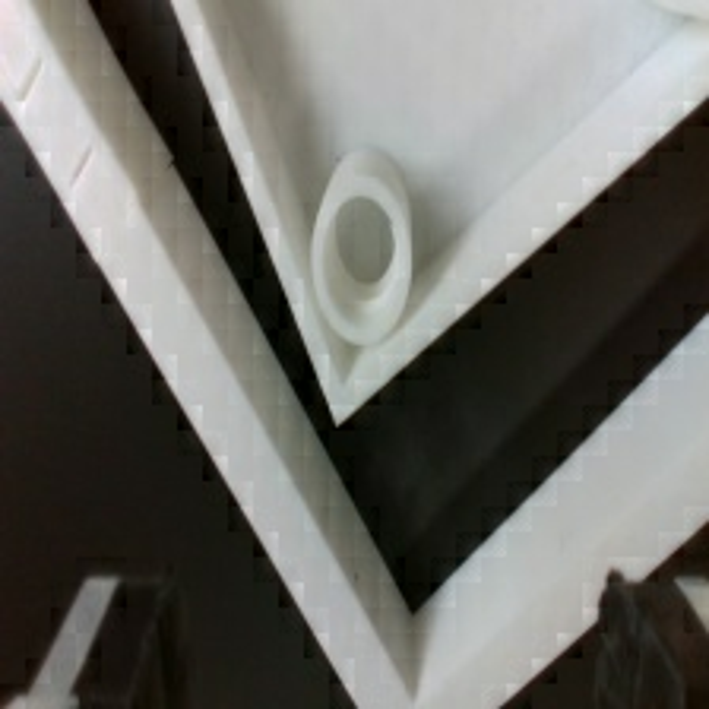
Q: i need the depth for pixel (261, 52)
A: 17.2 cm.
Q: In this picture, how far from the camera is pixel (74, 99)?
A: 15.6 cm.
Q: does the camera sit more than 14 cm from pixel (181, 384)
A: Yes.
